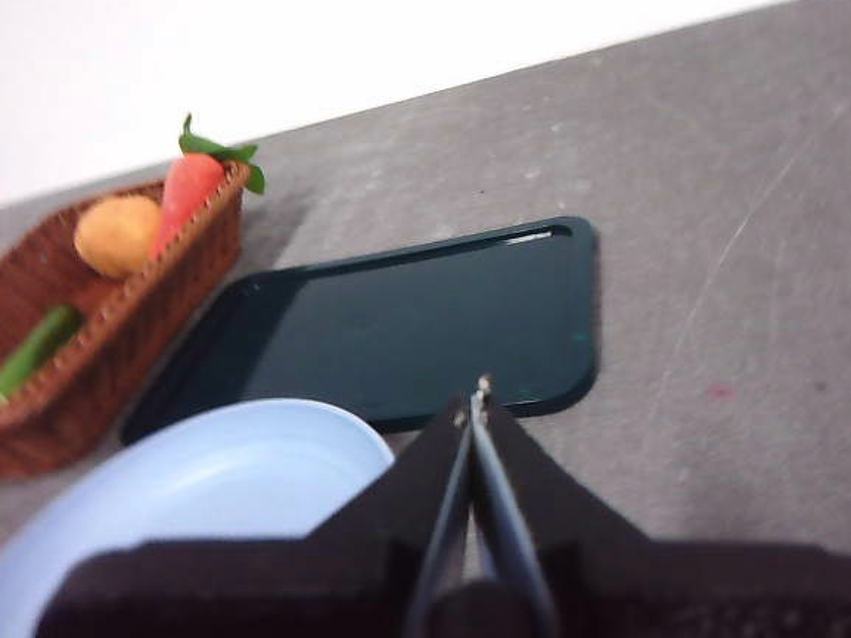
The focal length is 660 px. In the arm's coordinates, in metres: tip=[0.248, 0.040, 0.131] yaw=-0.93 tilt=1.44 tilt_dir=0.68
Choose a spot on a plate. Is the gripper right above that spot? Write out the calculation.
Plate: at (182, 497)
Where the gripper would land: below the picture
Gap right in the picture ≈ -0.180 m
Gap up in the picture ≈ 0.130 m
Picture right, in the arm's axes = (cos(yaw), sin(yaw)) = (cos(-0.93), sin(-0.93)) = (0.598, -0.802)
Picture up, in the arm's axes = (-sin(yaw), cos(yaw)) = (0.802, 0.598)
Move = gap right × picture right + gap up × picture up = -0.180 × (0.598, -0.802) + 0.130 × (0.802, 0.598) = (-0.003, 0.222) m
New position = tip + move = (0.248, 0.040) + (-0.003, 0.222) = (0.245, 0.262) m
Distance to move = √((-0.003)² + 0.222²) = 0.222 m
Lined up (within 0.02 m)? 0.222 ≥ 0.02, so no
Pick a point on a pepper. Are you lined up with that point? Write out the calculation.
Pepper: at (36, 348)
Where the gripper would land: below the picture
Gap right in the picture ≈ -0.303 m
Gap up in the picture ≈ 0.241 m
Picture right, in the arm's axes = (cos(yaw), sin(yaw)) = (cos(-0.93), sin(-0.93)) = (0.598, -0.802)
Picture up, in the arm's axes = (-sin(yaw), cos(yaw)) = (0.802, 0.598)
Move = gap right × picture right + gap up × picture up = -0.303 × (0.598, -0.802) + 0.241 × (0.802, 0.598) = (0.012, 0.387) m
New position = tip + move = (0.248, 0.040) + (0.012, 0.387) = (0.260, 0.427) m
Distance to move = √(0.012² + 0.387²) = 0.387 m
Lined up (within 0.02 m)? 0.387 ≥ 0.02, so no
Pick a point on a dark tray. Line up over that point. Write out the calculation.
Dark tray: at (432, 320)
Where the gripper would land: below the picture
Gap right in the picture ≈ -0.053 m
Gap up in the picture ≈ 0.218 m
Picture right, in the arm's axes = (cos(yaw), sin(yaw)) = (cos(-0.93), sin(-0.93)) = (0.598, -0.802)
Picture up, in the arm's axes = (-sin(yaw), cos(yaw)) = (0.802, 0.598)
Move = gap right × picture right + gap up × picture up = -0.053 × (0.598, -0.802) + 0.218 × (0.802, 0.598) = (0.143, 0.173) m
New position = tip + move = (0.248, 0.040) + (0.143, 0.173) = (0.391, 0.213) m
Distance to move = √(0.143² + 0.173²) = 0.224 m
Lined up to begin with (within 0.02 m)? 0.224 ≥ 0.02, so no
